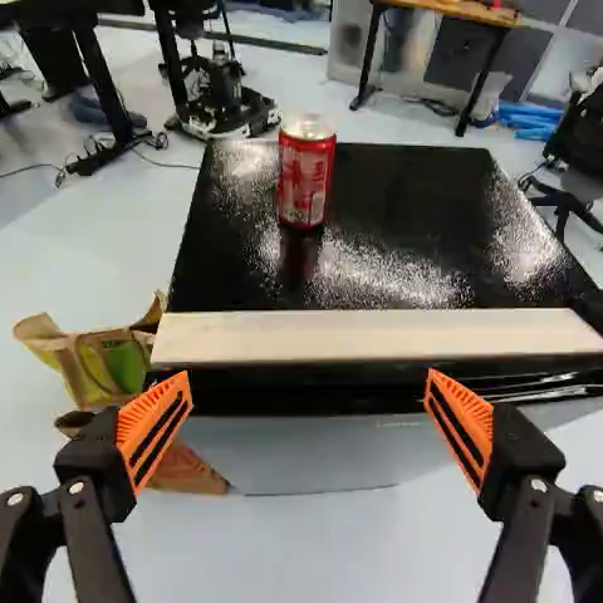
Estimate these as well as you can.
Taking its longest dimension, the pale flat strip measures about 16.8 in.
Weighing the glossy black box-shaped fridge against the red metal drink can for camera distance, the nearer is the red metal drink can.
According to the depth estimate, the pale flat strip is 11.0 in from the camera.
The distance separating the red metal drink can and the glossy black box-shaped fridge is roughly 7.2 in.
